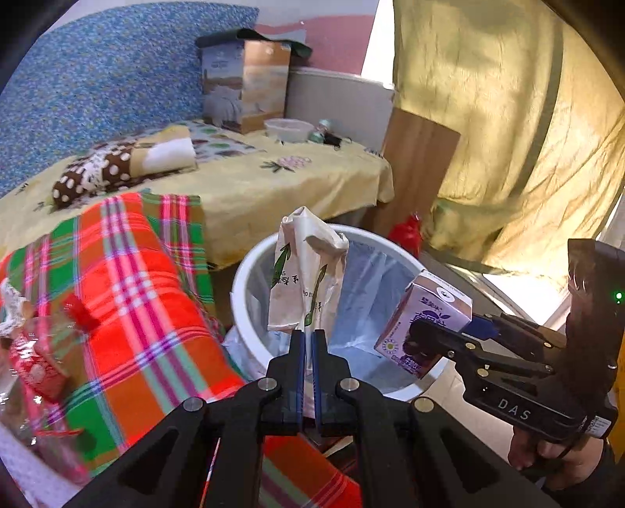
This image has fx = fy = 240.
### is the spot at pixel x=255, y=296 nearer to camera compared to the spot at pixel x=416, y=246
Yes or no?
Yes.

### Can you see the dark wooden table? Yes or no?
No.

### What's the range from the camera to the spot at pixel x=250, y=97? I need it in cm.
87.8

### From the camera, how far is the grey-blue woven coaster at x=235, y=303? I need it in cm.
Not in this picture.

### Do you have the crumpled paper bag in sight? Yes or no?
Yes.

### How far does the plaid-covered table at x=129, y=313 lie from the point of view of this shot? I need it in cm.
16.8

